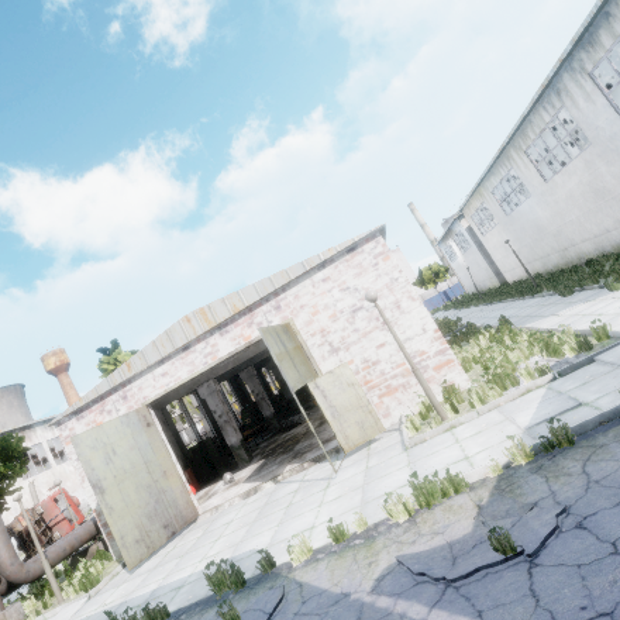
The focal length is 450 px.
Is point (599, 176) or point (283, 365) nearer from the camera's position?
point (283, 365)

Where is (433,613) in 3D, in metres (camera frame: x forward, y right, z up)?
(4.51, 1.15, -2.91)

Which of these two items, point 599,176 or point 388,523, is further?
point 599,176

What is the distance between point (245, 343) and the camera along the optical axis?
13.8m

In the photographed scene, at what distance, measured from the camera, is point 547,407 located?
8298mm

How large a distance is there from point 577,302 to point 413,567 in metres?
14.6

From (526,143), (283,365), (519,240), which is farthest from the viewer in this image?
(519,240)

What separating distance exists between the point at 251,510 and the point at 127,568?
14.1ft

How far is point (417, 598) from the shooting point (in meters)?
4.86

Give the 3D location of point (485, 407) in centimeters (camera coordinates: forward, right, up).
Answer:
(984, 355, -203)

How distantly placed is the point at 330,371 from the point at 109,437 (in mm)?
6781

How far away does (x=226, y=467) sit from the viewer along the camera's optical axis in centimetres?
2117

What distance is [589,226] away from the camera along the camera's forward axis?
24.2 m

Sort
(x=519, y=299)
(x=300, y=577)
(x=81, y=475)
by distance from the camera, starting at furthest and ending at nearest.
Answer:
(x=519, y=299) > (x=81, y=475) > (x=300, y=577)

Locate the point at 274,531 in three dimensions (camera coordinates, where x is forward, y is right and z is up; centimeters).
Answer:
(916, -78, -452)

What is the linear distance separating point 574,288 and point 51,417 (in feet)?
143

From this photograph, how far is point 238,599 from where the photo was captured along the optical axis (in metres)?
6.88

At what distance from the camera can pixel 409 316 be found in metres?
13.1

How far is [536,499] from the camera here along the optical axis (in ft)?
18.5

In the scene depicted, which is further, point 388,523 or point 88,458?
point 88,458

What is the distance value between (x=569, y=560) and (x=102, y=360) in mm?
27887

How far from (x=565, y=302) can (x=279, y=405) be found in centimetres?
2103

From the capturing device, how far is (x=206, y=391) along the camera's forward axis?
1966cm
